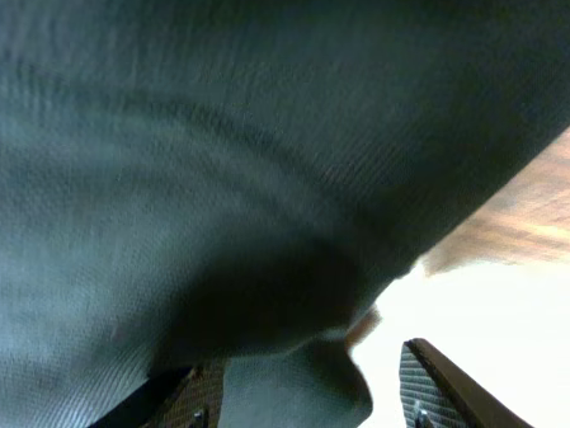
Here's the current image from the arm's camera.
(1) So is the black garment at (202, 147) left of the fingers, or right of them?
Solution: Left, that's it.
(2) As seen by the hand camera, should the hand move up or down to line up on the black garment?
Solution: The gripper should go up.
(3) What forward distance along the gripper's pointing direction separates the fingertips from the black garment, in mm?
Solution: Still 12 millimeters.
